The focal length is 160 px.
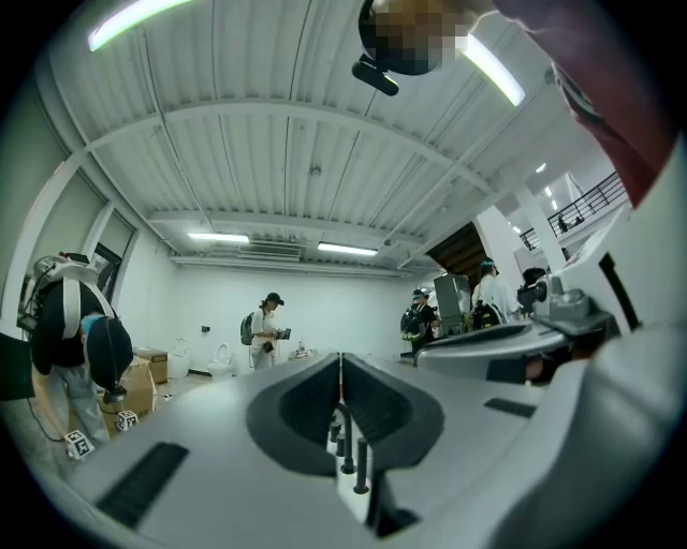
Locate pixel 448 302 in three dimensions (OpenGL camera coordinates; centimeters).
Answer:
(205.3, -56.9, -277.1)

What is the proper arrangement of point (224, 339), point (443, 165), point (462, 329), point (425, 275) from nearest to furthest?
point (443, 165) < point (462, 329) < point (224, 339) < point (425, 275)

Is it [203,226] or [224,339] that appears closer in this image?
[203,226]

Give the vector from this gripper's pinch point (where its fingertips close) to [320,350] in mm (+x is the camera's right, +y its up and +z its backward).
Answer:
(-498, -1673, -3297)

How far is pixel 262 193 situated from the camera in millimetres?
2051

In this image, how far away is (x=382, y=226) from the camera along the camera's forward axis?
2949 mm

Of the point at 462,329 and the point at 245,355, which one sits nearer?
the point at 462,329

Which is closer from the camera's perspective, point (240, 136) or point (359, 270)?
point (240, 136)

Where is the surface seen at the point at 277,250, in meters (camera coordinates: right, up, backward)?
(-1.325, 0.480, -3.148)

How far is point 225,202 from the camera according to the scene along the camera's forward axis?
2.075m

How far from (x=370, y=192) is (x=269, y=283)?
2.915 metres

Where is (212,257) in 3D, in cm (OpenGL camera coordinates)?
(-285.5, 34.8, -296.4)

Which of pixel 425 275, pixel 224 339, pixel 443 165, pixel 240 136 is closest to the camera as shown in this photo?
pixel 240 136

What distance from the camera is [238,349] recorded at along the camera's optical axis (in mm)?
2917

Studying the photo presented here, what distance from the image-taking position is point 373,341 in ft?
12.552

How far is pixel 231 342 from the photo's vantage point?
2910 mm

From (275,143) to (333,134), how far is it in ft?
2.099

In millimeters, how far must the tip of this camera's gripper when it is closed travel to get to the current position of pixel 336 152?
2068

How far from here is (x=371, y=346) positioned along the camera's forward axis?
12.377 feet

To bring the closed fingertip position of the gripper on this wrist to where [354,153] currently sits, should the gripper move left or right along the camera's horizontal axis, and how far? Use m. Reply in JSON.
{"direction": "right", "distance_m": 0.137}

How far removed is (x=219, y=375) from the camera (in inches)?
85.95

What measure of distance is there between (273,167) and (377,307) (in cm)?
376.9

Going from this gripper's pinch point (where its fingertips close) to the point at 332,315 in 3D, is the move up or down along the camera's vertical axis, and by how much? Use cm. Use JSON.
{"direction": "down", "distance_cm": 95.6}

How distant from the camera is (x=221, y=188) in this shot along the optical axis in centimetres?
182.2

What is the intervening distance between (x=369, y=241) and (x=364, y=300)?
1.587 meters

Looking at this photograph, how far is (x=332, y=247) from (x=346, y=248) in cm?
26.7

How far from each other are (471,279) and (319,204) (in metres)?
3.540
